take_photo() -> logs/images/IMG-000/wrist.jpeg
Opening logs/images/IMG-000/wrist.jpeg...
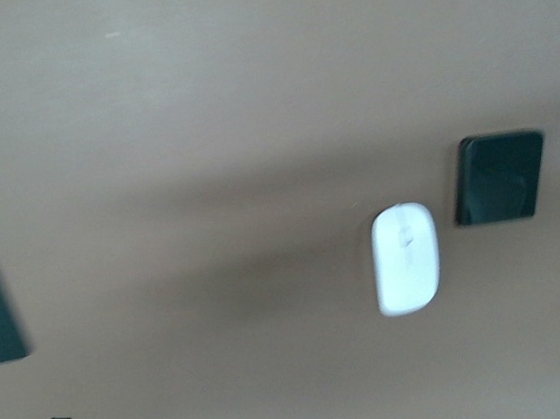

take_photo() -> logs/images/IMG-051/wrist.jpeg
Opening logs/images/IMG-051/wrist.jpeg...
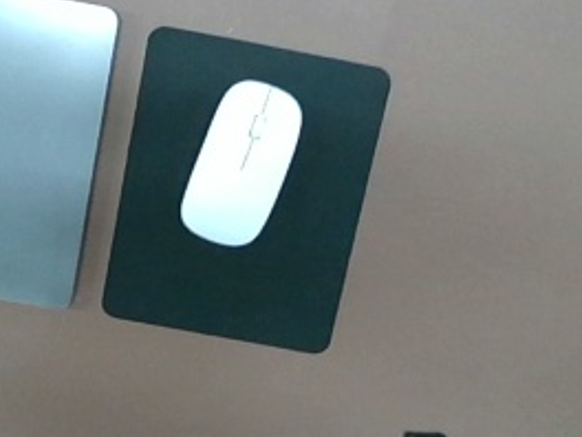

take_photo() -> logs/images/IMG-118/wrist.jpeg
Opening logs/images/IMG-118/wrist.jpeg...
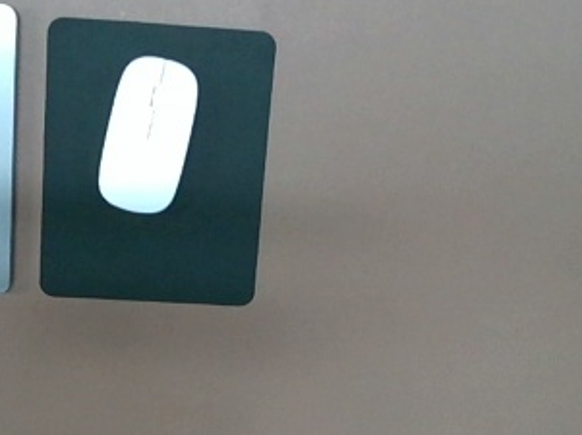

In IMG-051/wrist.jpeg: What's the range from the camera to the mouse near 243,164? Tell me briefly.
Approximately 56cm.

